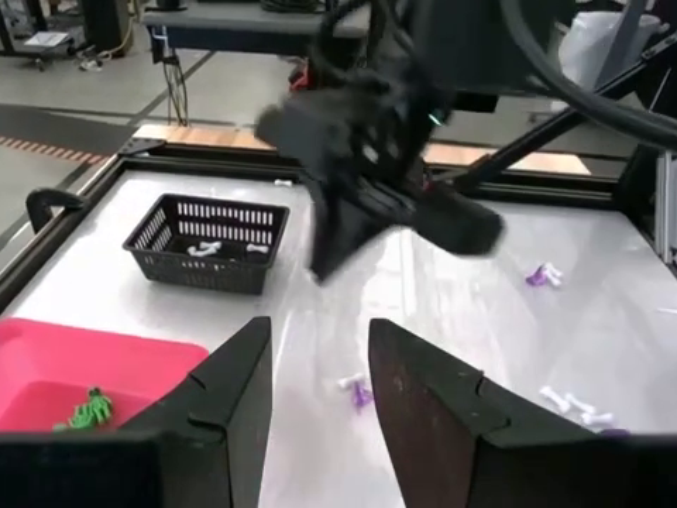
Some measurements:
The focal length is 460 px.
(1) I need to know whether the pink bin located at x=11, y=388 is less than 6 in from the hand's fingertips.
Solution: no
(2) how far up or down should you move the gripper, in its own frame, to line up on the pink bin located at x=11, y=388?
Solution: down: 6.9 in
